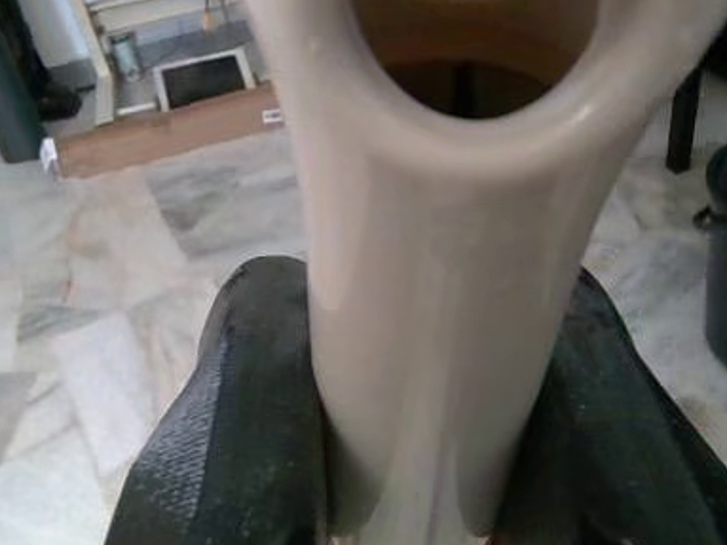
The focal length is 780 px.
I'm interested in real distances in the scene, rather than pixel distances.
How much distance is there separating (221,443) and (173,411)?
1.0 cm

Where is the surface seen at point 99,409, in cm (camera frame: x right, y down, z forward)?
(-39.5, 20.4, 115.3)

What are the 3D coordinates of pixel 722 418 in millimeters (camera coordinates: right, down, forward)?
(455, 185, 993)

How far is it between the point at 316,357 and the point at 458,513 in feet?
0.075

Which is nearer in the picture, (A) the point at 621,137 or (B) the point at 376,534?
(A) the point at 621,137

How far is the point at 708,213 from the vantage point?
95.7 cm

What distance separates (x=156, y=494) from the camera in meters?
0.061

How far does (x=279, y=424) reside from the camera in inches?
2.60

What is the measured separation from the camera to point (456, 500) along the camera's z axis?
0.247ft

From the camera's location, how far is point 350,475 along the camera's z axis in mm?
75

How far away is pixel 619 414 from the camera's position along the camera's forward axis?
0.226 feet

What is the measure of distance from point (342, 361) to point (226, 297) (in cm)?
2.5

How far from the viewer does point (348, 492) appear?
0.254 feet

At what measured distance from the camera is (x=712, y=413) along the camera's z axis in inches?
39.36

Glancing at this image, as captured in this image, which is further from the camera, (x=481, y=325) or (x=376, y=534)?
(x=376, y=534)

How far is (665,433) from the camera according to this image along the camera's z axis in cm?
6.8

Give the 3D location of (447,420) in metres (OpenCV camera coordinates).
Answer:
(0.007, 0.012, 0.066)

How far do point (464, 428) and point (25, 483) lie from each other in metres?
1.136

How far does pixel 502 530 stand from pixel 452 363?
0.031 m

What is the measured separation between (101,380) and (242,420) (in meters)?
1.213
